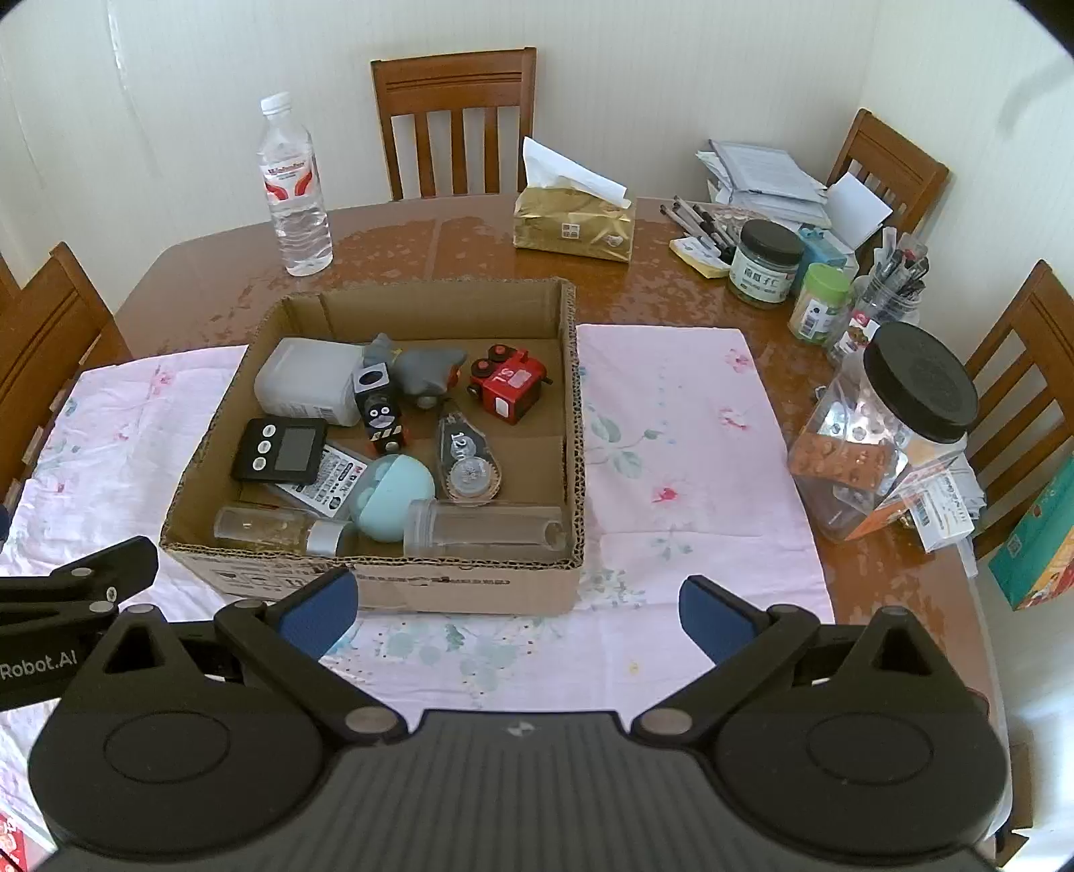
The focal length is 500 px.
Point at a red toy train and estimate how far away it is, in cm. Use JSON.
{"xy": [511, 388], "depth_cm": 35.0}
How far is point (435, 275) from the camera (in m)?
0.509
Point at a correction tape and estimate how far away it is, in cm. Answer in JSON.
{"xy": [464, 457], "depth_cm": 33.0}
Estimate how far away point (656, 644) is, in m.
0.286
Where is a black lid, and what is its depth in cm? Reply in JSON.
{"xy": [922, 382], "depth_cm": 22.7}
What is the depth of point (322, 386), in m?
0.341
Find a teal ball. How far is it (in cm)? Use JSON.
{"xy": [393, 497], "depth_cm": 30.1}
